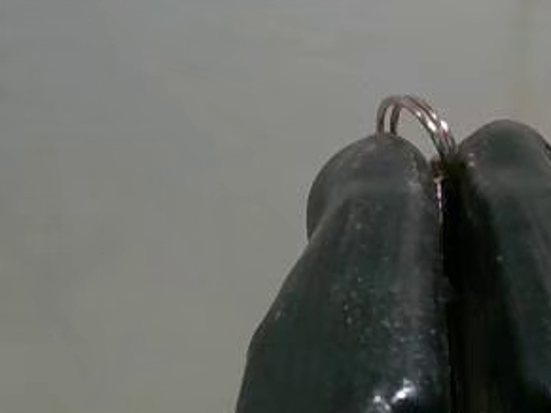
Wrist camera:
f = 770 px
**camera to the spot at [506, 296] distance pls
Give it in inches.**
2.5 inches.

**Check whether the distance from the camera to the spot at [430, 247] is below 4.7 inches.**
Yes.

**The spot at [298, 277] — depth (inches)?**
2.7 inches.

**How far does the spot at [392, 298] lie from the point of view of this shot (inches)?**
2.5 inches.

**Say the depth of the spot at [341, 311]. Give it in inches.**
2.5 inches.

